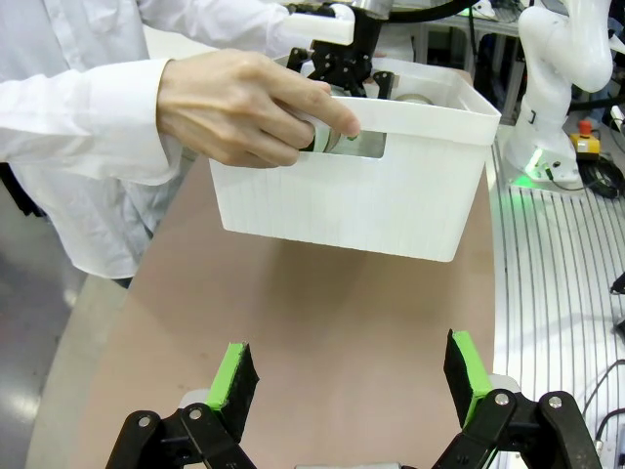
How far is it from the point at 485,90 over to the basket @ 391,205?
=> 222.5 cm
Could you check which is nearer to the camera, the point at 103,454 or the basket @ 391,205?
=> the basket @ 391,205
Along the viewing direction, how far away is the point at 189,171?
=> 71.3 cm
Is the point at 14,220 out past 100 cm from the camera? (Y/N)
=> Y
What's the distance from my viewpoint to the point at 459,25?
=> 146.6 cm
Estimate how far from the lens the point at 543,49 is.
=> 53.2 cm
